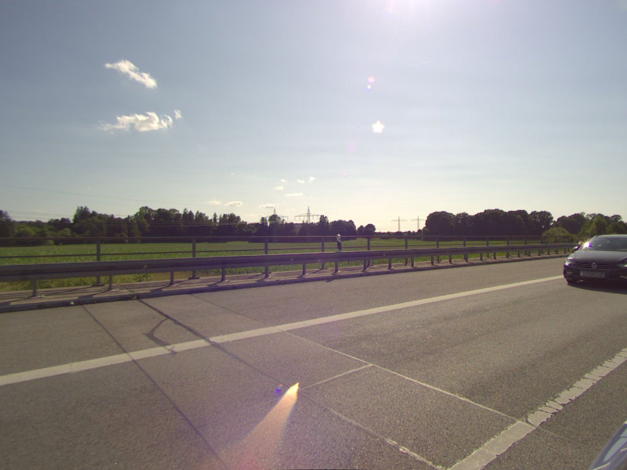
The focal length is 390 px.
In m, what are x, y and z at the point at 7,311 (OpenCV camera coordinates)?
(-5.26, 1.26, 6.87)

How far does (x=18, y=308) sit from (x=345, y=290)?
21.1ft

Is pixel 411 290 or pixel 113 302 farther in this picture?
pixel 411 290

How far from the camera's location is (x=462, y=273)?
13.3 metres

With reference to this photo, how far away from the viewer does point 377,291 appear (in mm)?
9190

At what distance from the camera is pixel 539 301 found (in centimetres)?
803

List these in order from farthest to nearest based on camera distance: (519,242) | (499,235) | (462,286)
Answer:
1. (519,242)
2. (499,235)
3. (462,286)

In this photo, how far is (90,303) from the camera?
7.62 meters

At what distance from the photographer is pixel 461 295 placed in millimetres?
9270

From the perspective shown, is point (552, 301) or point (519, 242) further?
point (519, 242)

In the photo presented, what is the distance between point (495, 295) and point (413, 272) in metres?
4.58

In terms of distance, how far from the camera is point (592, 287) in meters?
10.3

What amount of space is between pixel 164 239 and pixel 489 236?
666 inches

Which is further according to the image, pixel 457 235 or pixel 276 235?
pixel 457 235

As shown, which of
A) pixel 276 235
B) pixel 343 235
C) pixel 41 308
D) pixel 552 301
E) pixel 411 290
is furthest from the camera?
pixel 343 235

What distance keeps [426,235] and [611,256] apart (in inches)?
295

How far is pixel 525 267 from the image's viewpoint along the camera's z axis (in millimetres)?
15682

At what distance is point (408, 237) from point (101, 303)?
1208cm

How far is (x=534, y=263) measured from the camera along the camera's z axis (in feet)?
57.2

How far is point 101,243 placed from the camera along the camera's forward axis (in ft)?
31.0

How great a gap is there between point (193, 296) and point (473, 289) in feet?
21.9

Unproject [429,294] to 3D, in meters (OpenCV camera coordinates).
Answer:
(2.69, 1.32, 8.92)

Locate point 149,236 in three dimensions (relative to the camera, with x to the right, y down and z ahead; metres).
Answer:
(-4.20, 0.04, 10.08)
